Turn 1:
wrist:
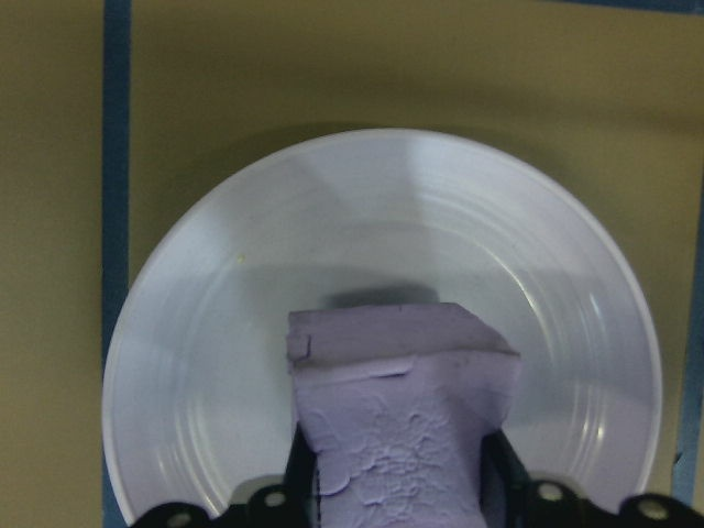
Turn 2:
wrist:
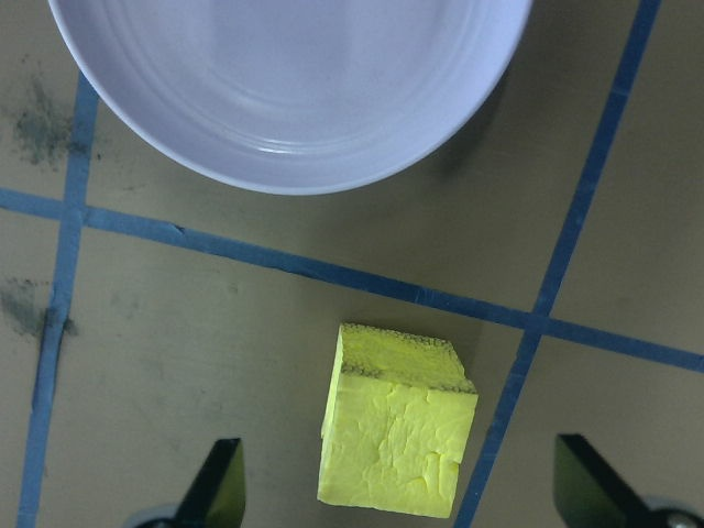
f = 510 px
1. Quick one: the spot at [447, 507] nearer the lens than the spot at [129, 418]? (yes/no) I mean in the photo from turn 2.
Yes.
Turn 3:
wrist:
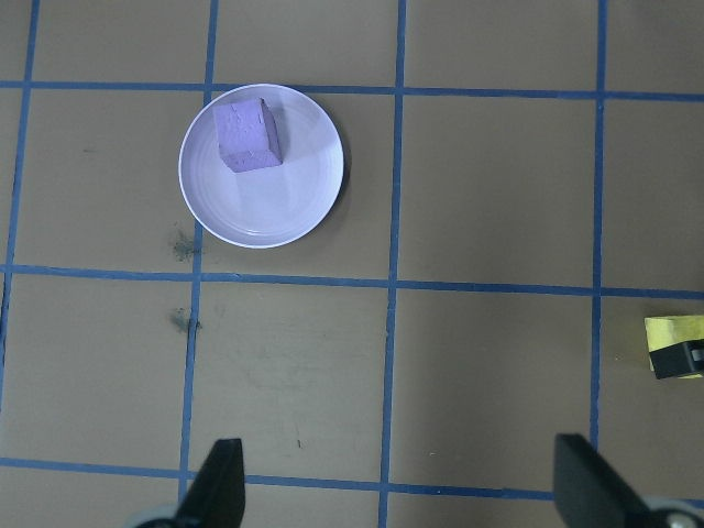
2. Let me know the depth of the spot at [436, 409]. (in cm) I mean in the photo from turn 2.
21.0 cm.
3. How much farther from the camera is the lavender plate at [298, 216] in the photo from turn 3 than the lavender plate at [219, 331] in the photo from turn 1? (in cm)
42.4 cm.
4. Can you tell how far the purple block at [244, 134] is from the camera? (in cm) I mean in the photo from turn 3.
57.0 cm.
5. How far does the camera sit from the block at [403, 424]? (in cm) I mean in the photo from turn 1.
13.7 cm.
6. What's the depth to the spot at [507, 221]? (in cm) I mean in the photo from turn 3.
61.1 cm.
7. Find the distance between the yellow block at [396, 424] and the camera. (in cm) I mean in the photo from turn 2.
21.2 cm.
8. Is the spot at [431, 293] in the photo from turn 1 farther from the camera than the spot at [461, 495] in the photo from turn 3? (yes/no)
No.
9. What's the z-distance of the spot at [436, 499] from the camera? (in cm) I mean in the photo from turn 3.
59.1 cm.
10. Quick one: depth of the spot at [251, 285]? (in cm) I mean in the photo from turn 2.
25.5 cm.
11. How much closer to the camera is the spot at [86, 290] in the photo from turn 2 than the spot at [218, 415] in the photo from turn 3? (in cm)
36.0 cm.
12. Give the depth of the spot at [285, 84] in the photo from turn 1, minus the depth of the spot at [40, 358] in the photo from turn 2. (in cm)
-6.5 cm.
